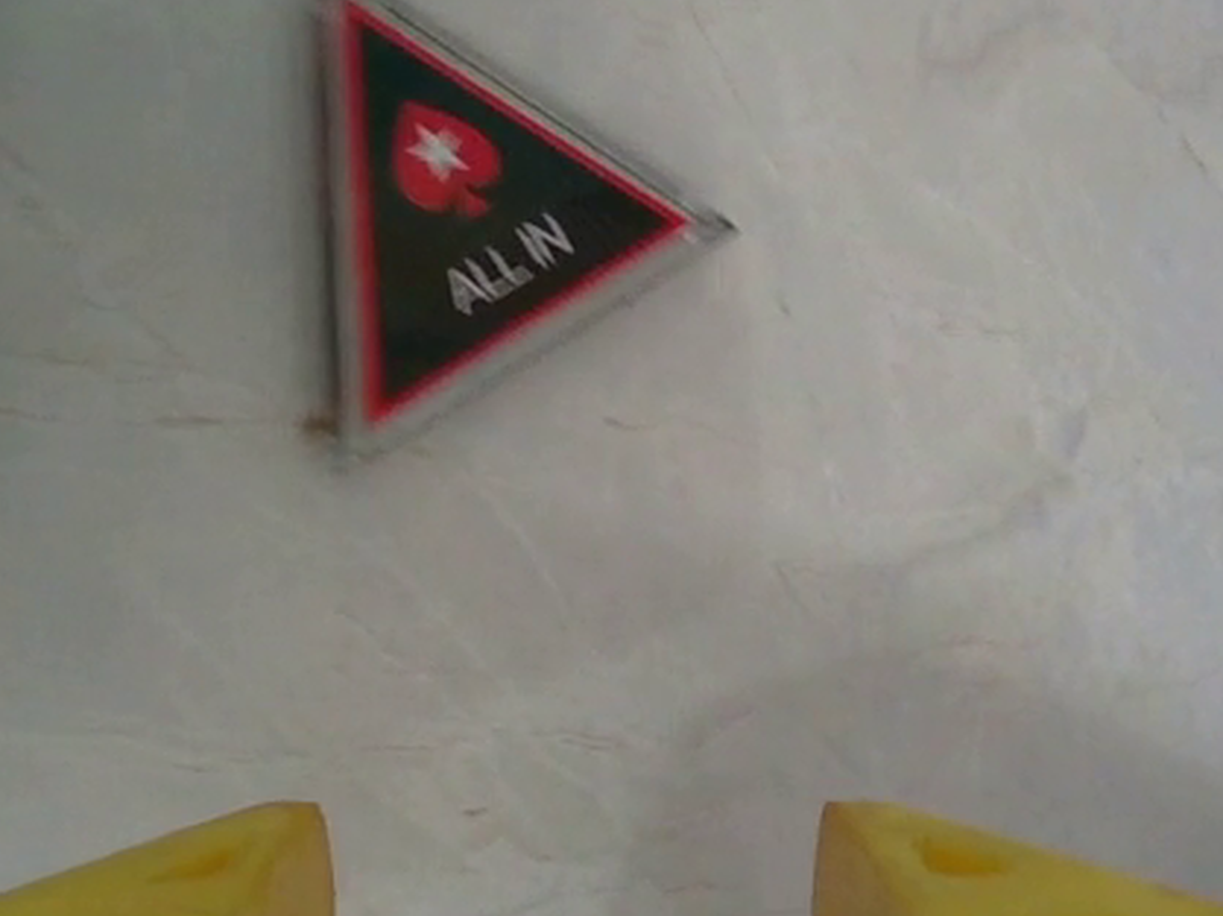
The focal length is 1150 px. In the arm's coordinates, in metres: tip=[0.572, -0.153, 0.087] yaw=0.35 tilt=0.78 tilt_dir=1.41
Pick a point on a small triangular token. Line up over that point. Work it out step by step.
Small triangular token: pixel (493, 229)
Going straight down, the gripper lands at: (360, 798)
Gap right in the image ~ 0.013 m
Gap up in the image ~ 0.075 m
Image right, in the arm's axes = (cos(yaw), sin(yaw)) = (cos(0.35), sin(0.35)) = (0.939, 0.343)
Image up, in the arm's axes = (-sin(yaw), cos(yaw)) = (-0.343, 0.939)
Move = gap right * image right + gap up * image up = 0.013 * (0.939, 0.343) + 0.075 * (-0.343, 0.939) = (-0.014, 0.075) m
Target = tip + move = (0.572, -0.153) + (-0.014, 0.075) = (0.558, -0.078) m
Distance to move = sqrt((-0.014)**2 + 0.075**2) = 0.076 m
Already lined up (within 0.02 m)? 0.076 >= 0.02, so no
